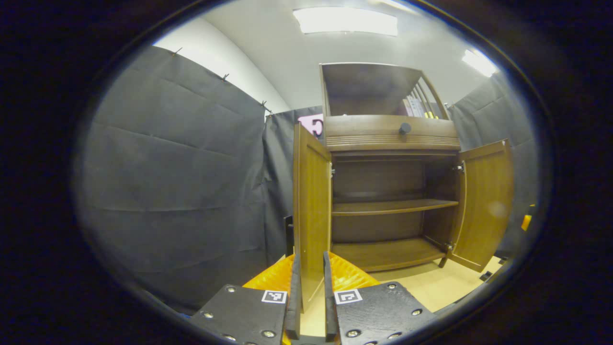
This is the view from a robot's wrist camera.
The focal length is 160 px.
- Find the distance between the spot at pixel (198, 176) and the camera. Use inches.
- 30.8 inches
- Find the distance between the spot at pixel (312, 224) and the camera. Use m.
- 0.310 meters
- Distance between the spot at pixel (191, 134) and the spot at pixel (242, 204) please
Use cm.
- 70.6 centimeters
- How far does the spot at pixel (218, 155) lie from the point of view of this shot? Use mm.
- 955 millimeters
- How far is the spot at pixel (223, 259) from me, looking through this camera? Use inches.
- 31.6 inches
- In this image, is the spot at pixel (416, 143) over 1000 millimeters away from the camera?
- no
